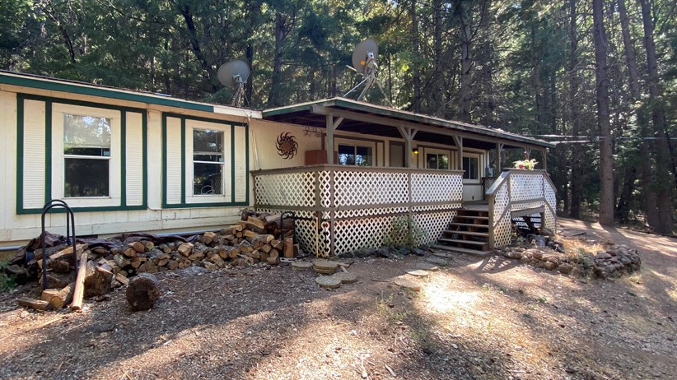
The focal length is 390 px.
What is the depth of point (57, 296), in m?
4.33
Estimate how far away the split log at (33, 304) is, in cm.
429.3
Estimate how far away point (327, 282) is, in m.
5.57
